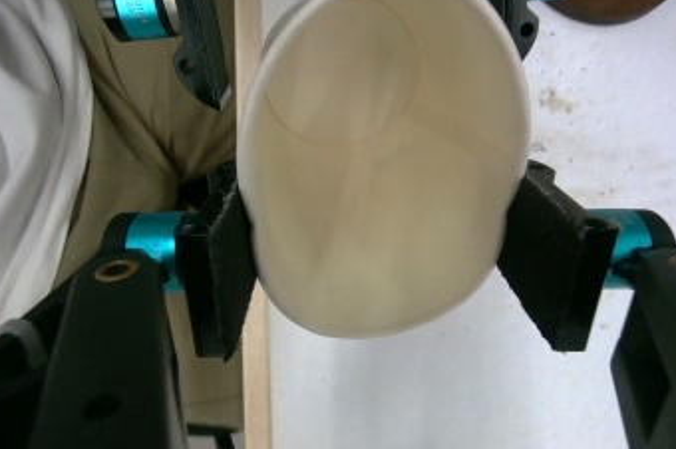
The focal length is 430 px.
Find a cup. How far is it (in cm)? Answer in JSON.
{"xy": [382, 159], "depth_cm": 12.8}
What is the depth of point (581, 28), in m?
0.268
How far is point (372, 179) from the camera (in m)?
0.125
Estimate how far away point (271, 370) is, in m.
0.238
